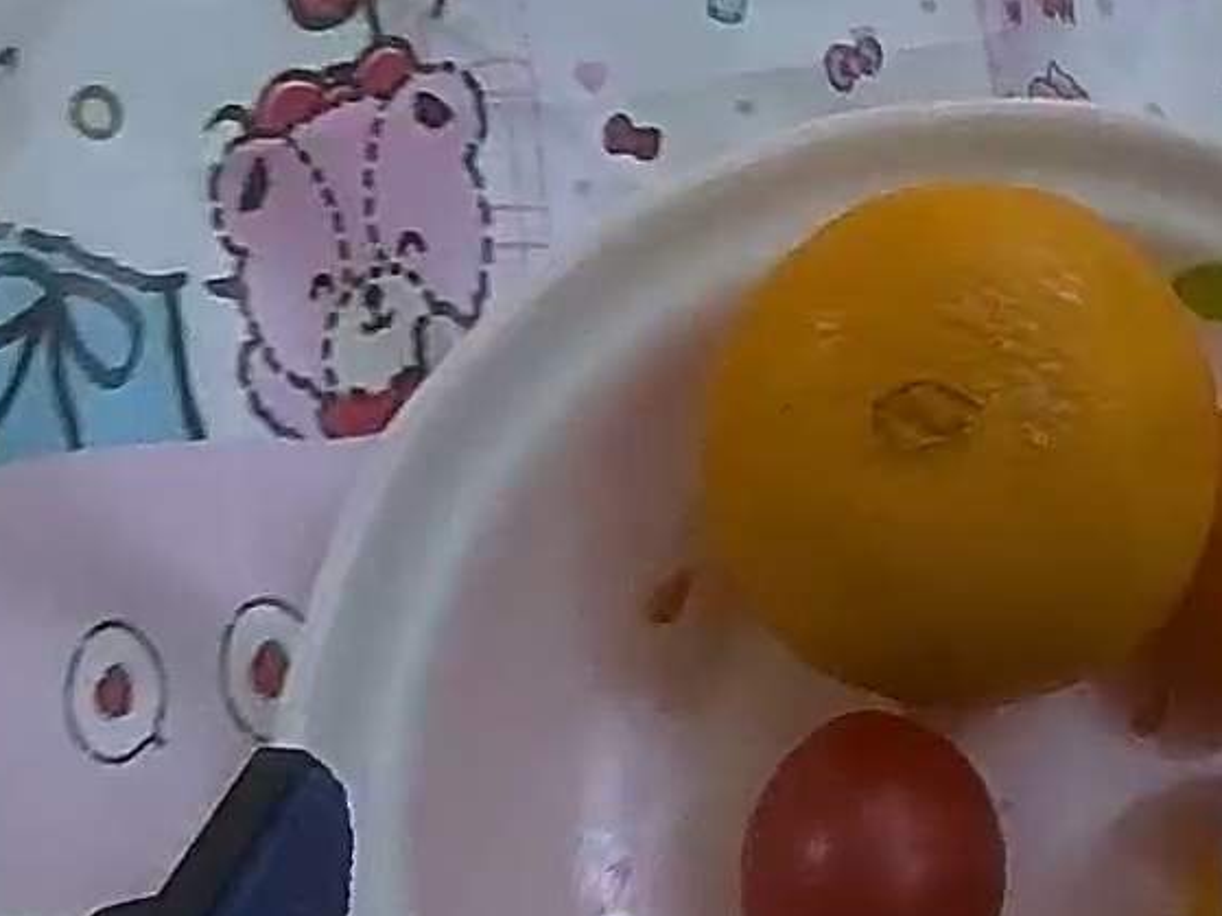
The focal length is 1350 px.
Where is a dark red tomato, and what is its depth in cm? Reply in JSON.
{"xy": [866, 849], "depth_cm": 14.8}
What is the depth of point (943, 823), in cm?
15.0
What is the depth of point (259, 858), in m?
0.09
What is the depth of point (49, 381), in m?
0.17
